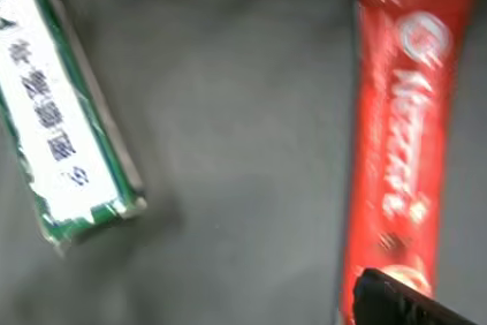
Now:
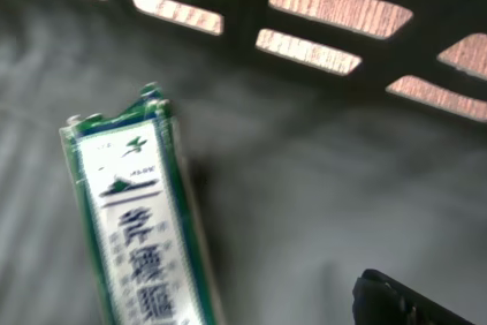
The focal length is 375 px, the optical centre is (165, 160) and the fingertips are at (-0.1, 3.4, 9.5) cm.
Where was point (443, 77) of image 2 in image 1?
out of view
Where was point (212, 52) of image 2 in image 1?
out of view
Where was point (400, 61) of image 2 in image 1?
out of view
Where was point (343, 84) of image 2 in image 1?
out of view
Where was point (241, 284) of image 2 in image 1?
[132, 109]
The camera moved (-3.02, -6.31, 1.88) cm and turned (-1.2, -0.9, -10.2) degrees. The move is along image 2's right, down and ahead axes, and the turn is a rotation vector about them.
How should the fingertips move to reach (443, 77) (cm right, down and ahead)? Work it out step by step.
Match in image 1: out of view, so can't triangulate
Depth by eye ≈ 8.4 cm
Right of the camera ≈ 6.4 cm
Down from the camera ≈ -1.9 cm
From the fingertips = (right, down, depth) - fingertips = (6.4, -1.9, 8.4) - (-0.1, 3.4, 9.5) = (6.5, -5.3, -1.1) cm
Is that point where the fingertips would close? no
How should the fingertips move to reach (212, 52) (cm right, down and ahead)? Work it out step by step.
Match in image 1: out of view, so can't triangulate
Depth by eye ≈ 12.2 cm
Right of the camera = (x - centre x) * depth / focal length = (212 - 165) * 12.2 / 375 = 1.5 cm
Down from the camera = (y - centre y) * depth / focal length = (52 - 160) * 12.2 / 375 = -3.5 cm
From the fingertips = (right, down, depth) - fingertips = (1.5, -3.5, 12.2) - (-0.1, 3.4, 9.5) = (1.6, -6.9, 2.7) cm
Is that point where the fingertips would close? no
